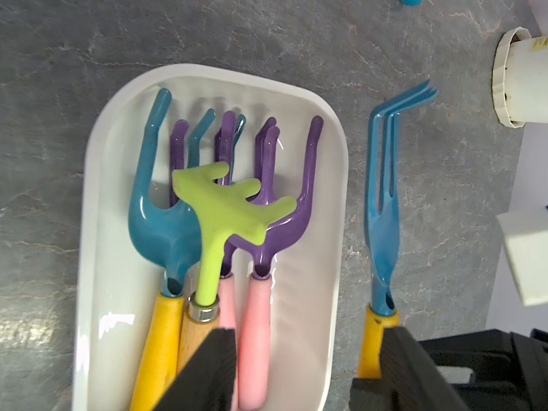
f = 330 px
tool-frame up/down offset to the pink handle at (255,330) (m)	down by 0.131
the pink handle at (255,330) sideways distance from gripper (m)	left by 0.036
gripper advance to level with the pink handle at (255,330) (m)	0.103
